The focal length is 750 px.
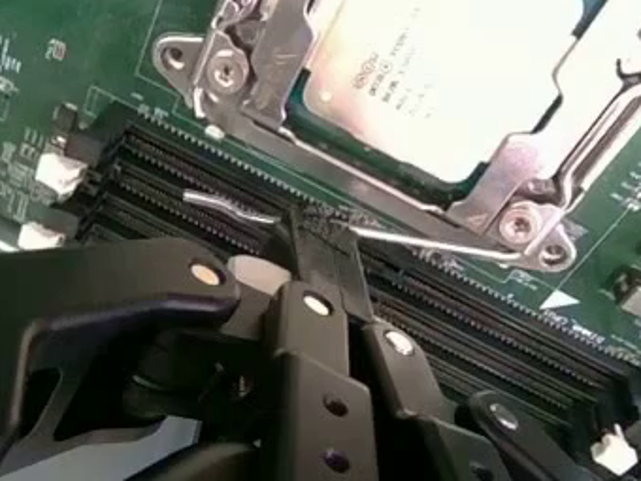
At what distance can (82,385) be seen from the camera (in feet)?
0.335

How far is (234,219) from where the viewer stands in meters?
0.175

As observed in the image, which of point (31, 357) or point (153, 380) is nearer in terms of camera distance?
point (31, 357)

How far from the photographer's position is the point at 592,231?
168 millimetres

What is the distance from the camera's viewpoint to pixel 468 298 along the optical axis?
17.6 centimetres

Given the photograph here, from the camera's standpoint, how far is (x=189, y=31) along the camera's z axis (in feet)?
0.520

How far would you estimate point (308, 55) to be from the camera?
0.491ft

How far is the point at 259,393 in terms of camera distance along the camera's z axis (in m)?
0.103

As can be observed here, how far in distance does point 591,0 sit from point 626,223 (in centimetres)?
5.0

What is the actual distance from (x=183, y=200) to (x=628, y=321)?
10.7cm

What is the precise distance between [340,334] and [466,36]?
6.2cm

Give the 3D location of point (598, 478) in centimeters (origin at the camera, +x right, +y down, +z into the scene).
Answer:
(6.7, 5.7, 18.1)

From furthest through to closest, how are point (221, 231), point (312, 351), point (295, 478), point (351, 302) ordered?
point (221, 231) > point (351, 302) > point (312, 351) > point (295, 478)

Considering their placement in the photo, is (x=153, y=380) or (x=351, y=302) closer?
(x=153, y=380)

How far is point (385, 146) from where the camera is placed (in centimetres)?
15.6

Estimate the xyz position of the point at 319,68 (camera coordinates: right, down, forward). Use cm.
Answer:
(0.0, -3.4, 15.0)
